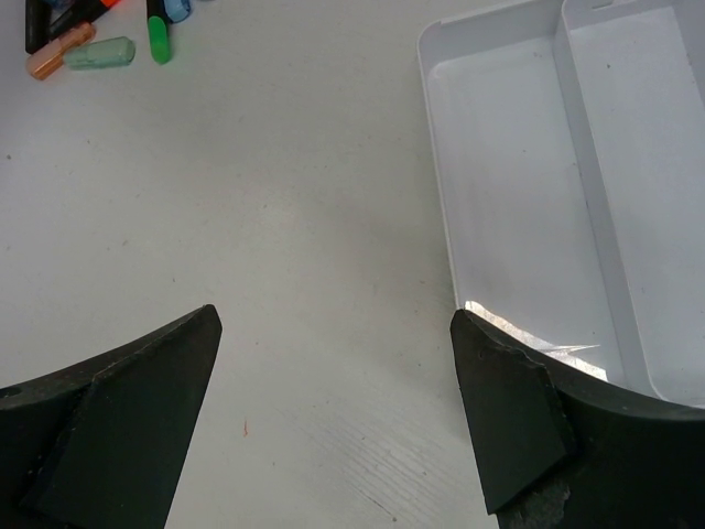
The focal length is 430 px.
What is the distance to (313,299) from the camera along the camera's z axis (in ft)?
1.062

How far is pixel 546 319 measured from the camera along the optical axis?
0.275 metres

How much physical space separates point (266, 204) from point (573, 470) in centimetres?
31.6

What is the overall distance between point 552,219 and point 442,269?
0.262 feet

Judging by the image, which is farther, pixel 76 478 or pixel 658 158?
pixel 658 158

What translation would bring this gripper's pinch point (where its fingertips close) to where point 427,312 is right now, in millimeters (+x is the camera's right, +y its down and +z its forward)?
(58, 12, 149)

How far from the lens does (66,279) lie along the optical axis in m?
0.395

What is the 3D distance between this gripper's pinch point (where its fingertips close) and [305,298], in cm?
17.9

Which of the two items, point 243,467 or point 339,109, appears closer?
point 243,467

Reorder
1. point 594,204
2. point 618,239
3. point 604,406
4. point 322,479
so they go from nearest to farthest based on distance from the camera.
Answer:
point 604,406 → point 618,239 → point 594,204 → point 322,479

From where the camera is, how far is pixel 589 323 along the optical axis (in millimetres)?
267

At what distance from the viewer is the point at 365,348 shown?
0.305m

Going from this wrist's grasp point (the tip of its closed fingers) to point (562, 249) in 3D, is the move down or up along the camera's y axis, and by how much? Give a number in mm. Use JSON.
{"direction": "up", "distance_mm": 31}

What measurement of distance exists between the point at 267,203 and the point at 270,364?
0.129 metres

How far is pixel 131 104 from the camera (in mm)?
422

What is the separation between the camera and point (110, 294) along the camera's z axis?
1.237 feet

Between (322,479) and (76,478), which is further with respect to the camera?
(322,479)

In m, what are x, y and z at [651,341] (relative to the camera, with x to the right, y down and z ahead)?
(0.179, 0.042, 0.255)

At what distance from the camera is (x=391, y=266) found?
0.313m

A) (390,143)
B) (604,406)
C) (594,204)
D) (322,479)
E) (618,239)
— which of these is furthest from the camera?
(390,143)

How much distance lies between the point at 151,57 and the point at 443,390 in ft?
1.370

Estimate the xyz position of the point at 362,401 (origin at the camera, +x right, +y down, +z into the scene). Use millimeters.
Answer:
(7, 90, 297)

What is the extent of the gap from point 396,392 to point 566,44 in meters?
0.261

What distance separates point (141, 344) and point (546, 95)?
312 millimetres

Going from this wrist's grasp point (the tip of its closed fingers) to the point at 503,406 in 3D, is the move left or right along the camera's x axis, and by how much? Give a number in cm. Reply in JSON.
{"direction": "right", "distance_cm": 4.2}

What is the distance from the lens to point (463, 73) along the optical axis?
1.077 ft

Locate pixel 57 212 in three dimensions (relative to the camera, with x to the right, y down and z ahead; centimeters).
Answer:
(-28.8, -5.8, 41.7)
